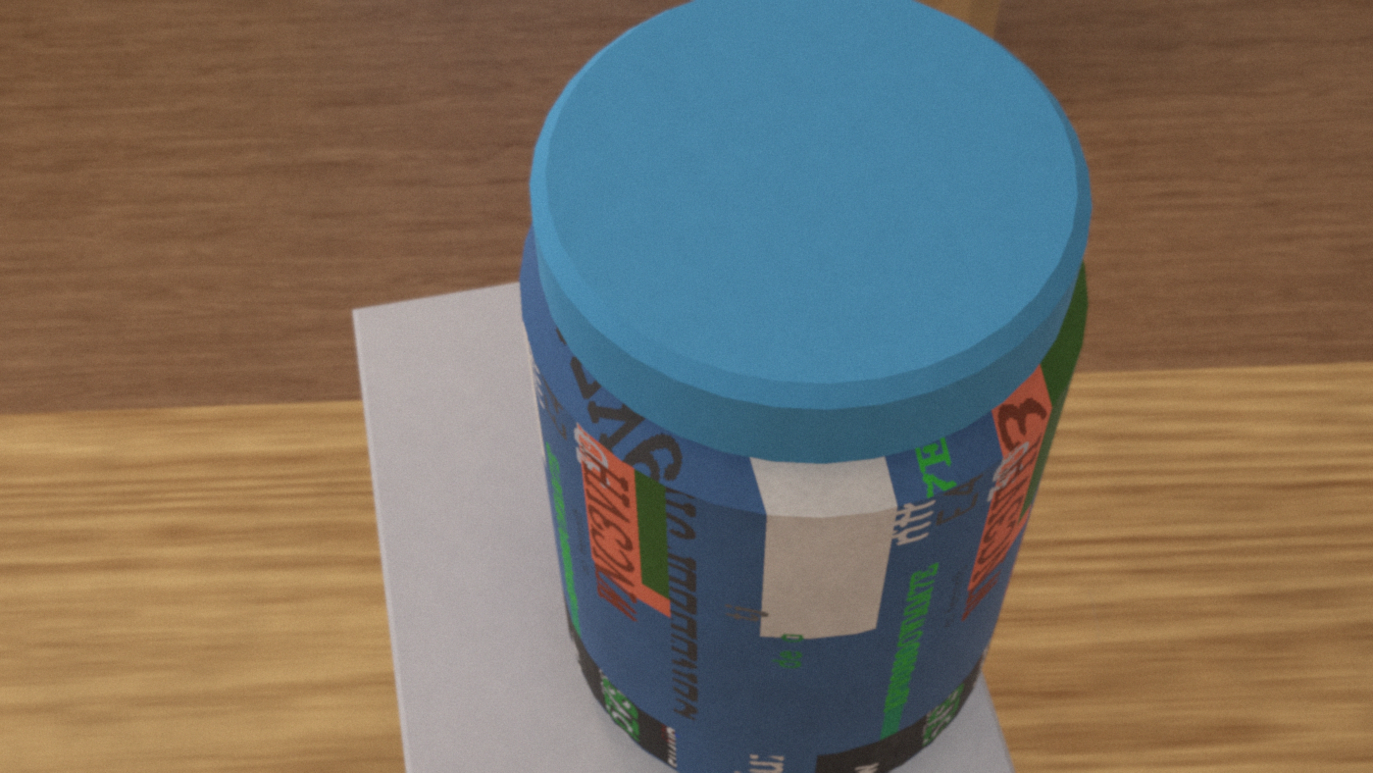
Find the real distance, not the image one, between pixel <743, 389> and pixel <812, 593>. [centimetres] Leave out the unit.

3.9

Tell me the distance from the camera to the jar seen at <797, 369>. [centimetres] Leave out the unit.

18.3

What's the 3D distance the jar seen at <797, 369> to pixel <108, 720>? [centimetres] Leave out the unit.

47.9

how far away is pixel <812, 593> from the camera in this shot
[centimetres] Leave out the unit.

21.1

